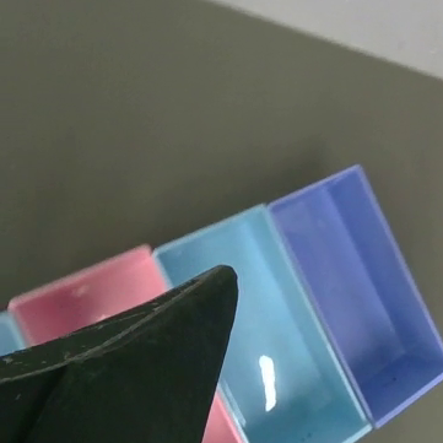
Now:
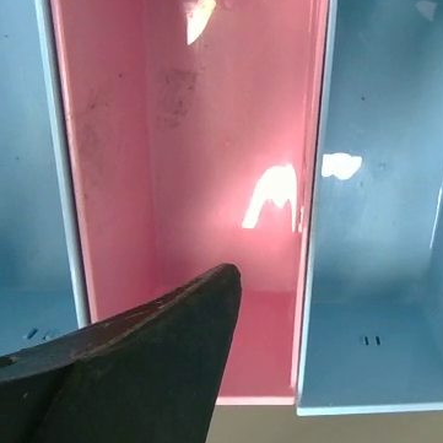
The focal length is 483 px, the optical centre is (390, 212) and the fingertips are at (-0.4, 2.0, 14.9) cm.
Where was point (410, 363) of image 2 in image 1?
[332, 431]
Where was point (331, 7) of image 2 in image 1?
[163, 273]
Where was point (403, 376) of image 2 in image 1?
[331, 438]
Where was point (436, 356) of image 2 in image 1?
[344, 416]
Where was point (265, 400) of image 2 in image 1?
out of view
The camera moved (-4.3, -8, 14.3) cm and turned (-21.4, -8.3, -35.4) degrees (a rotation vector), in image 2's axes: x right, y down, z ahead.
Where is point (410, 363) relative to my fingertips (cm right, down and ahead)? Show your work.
Same point in image 1: (332, 431)
Lens distortion: small
Without the rotation = (332, 431) rotated by (21.4, 8.3, 35.4) degrees = (347, 200)
Parallax in y = 200 - 363 = -163 px
Pixels from centre = 200 - 212 = -12 px
Depth = (focal length * move down - pixels from centre * move ahead) / parallax = (483 * (-8) - (-12) * 14.3) / (-163) = (-3864 - (-171.6)) / (-163) = -3692.4 / (-163) = 22.7 cm
Right of the camera = (x - centre x) * depth / focal length = (410 - 390) * 22.7 / 483 = 0.9 cm
Down from the camera = (y - centre y) * depth / focal length = (363 - 212) * 22.7 / 483 = 7.1 cm
From the fingertips = (right, down, depth) - fingertips = (0.9, 7.1, 22.7) - (-0.4, 2.0, 14.9) = (1.3, 5.1, 7.8) cm
Between the fingers? no
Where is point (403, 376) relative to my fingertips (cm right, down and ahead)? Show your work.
Same point in image 1: (331, 438)
Lens distortion: small
Without the rotation = (331, 438) rotated by (21.4, 8.3, 35.4) degrees = (343, 204)
Parallax in y = 204 - 376 = -172 px
Pixels from centre = 204 - 212 = -8 px
Depth = (focal length * move down - pixels from centre * move ahead) / parallax = (483 * (-8) - (-8) * 14.3) / (-172) = (-3864 - (-114.4)) / (-172) = -3749.6 / (-172) = 21.8 cm
Right of the camera = (x - centre x) * depth / focal length = (403 - 390) * 21.8 / 483 = 0.6 cm
Down from the camera = (y - centre y) * depth / focal length = (376 - 212) * 21.8 / 483 = 7.4 cm
From the fingertips = (right, down, depth) - fingertips = (0.6, 7.4, 21.8) - (-0.4, 2.0, 14.9) = (1.0, 5.4, 6.9) cm
Between the fingers? no
